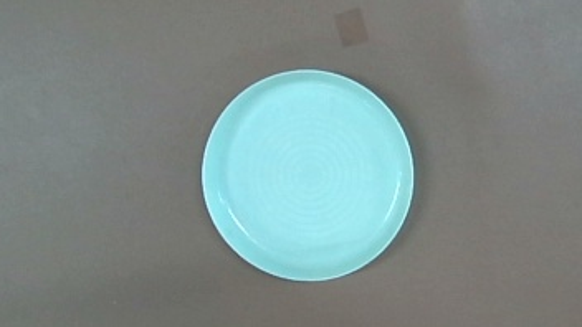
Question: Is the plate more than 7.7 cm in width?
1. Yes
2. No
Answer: 1

